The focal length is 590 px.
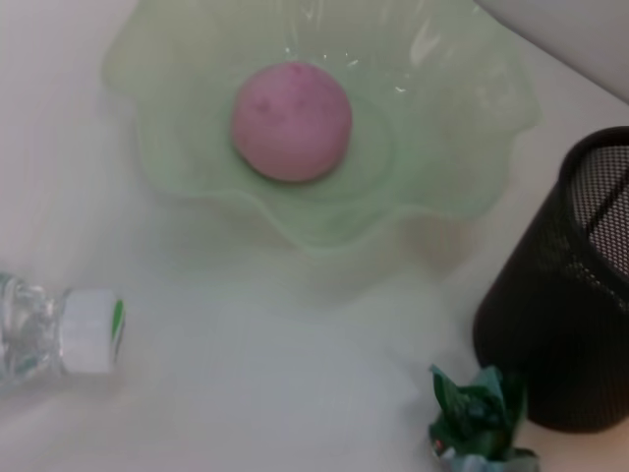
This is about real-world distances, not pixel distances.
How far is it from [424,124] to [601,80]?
0.504ft

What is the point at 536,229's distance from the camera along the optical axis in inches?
8.61

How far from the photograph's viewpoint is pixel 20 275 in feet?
0.930

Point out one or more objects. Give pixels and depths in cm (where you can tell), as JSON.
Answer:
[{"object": "pale green fruit plate", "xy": [442, 148], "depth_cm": 34.4}, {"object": "black mesh pen holder", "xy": [565, 324]}, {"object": "pink peach", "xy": [292, 120], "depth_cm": 30.4}, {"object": "clear bottle", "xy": [59, 334]}]

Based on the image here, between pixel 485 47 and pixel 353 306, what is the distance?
0.168 metres

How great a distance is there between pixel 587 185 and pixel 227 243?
0.170m

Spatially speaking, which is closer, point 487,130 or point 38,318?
point 38,318

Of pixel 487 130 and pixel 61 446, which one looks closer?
pixel 61 446

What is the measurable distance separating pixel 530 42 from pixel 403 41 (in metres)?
0.130

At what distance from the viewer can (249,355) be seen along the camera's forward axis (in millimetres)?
270

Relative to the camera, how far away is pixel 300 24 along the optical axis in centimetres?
38.0

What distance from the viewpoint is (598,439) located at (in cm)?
26.2

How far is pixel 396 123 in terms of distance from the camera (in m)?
0.364

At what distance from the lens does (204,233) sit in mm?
309

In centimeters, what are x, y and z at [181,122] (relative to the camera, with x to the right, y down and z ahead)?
(-7.8, -6.4, 33.4)

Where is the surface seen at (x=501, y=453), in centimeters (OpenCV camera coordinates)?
(6.6, 8.0, 22.1)

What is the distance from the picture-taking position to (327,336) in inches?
11.00
